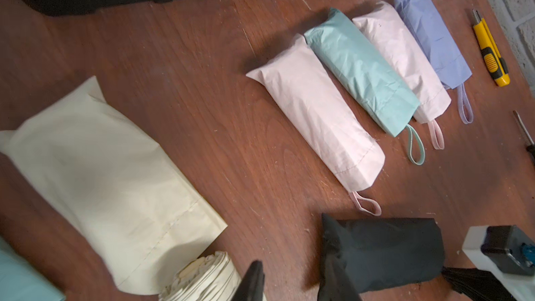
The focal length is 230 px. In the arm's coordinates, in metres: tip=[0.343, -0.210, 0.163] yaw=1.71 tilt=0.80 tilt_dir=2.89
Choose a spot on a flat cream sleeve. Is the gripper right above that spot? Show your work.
Flat cream sleeve: pixel (99, 175)
Spot straight below the gripper: (243, 229)
Offset right in the picture ≈ -0.118 m
Offset up in the picture ≈ 0.045 m
Picture right, in the arm's axes = (cos(yaw), sin(yaw)) = (cos(1.71), sin(1.71)) = (-0.139, 0.990)
Picture up, in the arm's axes = (-sin(yaw), cos(yaw)) = (-0.990, -0.139)
Move = offset right × picture right + offset up × picture up = -0.118 × (-0.139, 0.990) + 0.045 × (-0.990, -0.139) = (-0.028, -0.123) m
New position = tip + move = (0.343, -0.210) + (-0.028, -0.123) = (0.315, -0.333) m
Length of the move = √((-0.028)² + (-0.123)²) = 0.126 m
Lined up (within 0.02 m)? 0.126 ≥ 0.02, so no
